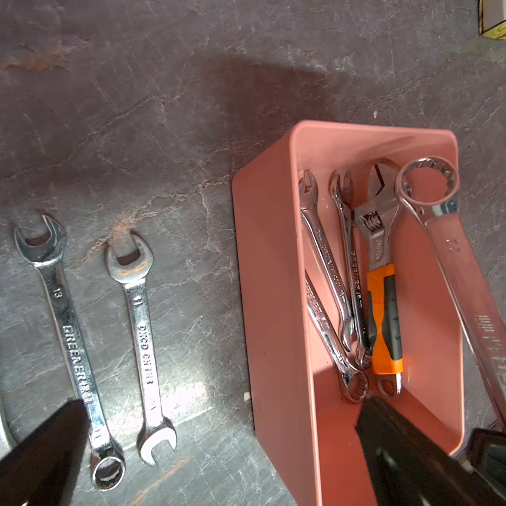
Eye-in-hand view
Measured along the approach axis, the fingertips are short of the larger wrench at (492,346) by 4.5cm.
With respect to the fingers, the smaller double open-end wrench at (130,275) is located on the left.
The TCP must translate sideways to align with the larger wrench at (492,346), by 13.6cm right.
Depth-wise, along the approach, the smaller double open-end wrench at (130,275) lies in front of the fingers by 9.7cm.
